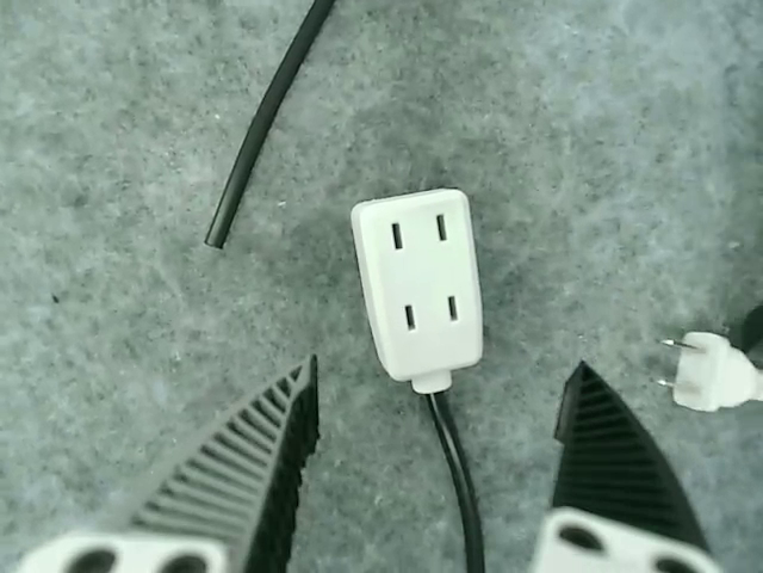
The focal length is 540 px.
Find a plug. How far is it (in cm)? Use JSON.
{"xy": [712, 374], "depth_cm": 16.6}
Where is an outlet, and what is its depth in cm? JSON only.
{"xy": [417, 288], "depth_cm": 14.2}
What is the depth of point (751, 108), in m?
0.181
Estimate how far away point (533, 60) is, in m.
0.170
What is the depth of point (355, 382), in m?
0.161
